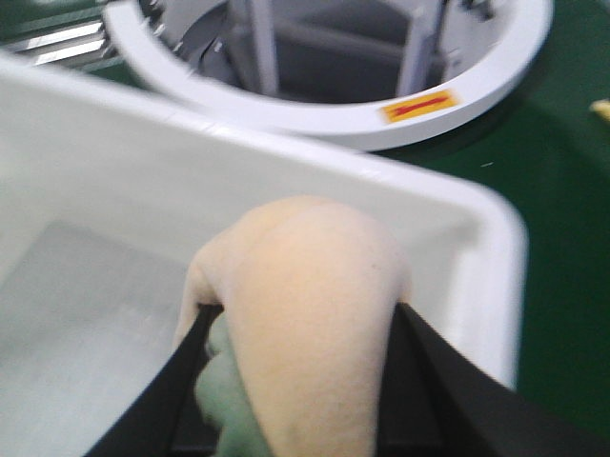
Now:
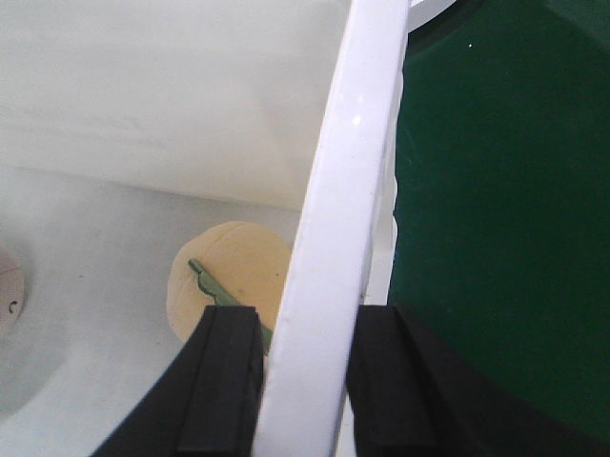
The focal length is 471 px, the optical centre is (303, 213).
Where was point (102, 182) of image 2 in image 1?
[156, 276]
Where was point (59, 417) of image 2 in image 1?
out of view
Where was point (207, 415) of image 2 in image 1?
on the gripper
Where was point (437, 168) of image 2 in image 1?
hidden
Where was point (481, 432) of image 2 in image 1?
on the gripper
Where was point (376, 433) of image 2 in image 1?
on the gripper
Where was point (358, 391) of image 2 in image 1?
on the gripper
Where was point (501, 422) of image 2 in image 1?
on the gripper
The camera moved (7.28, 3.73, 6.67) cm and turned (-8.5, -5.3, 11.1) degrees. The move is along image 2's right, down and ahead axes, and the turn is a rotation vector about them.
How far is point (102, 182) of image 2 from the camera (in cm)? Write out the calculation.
Same point in image 1: (156, 276)
Lens distortion: small
With the camera's turn undone = (156, 276) rotated by (8.5, 5.3, -11.1) degrees = (212, 227)
Shift in x = 212 - 102 = 110 px
Pixels from centre = 212 - 303 = -91 px
Depth = (focal length · move right - pixels from centre · move ahead) / shift = (471 · 7.28 - (-91) · 6.67) / 110 = (3428.88 - (-606.97)) / 110 = 4035.85 / 110 = 36.7 cm
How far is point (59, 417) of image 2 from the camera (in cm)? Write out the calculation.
Same point in image 1: out of view, so can't triangulate
Depth by eye ≈ 31.1 cm
